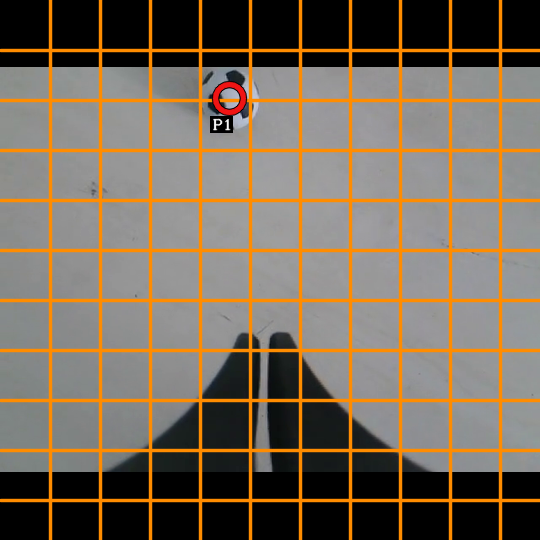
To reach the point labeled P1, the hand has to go left.
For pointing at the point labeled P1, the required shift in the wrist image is up.
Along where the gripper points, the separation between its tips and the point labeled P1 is 14.9 centimeters.
